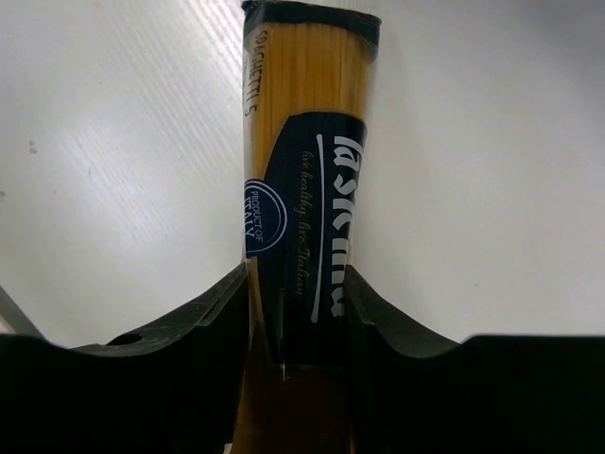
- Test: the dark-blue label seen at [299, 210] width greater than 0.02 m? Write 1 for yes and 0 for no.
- 1
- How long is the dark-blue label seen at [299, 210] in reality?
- 0.082 m.
